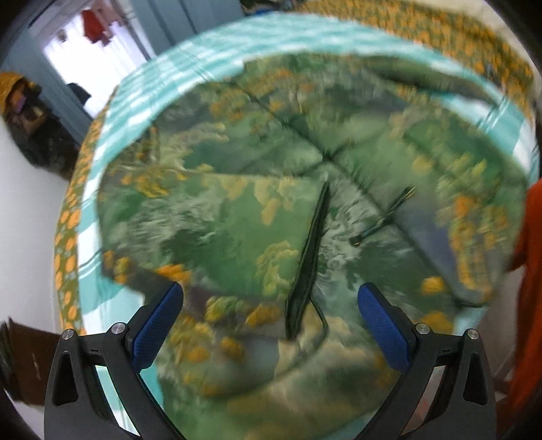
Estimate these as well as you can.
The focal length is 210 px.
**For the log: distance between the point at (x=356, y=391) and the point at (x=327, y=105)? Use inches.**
Best guess: 12.0 inches.

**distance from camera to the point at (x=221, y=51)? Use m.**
I'd estimate 0.537 metres.

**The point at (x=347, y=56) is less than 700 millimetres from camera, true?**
Yep.

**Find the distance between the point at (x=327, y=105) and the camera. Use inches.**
About 9.4 inches from the camera.

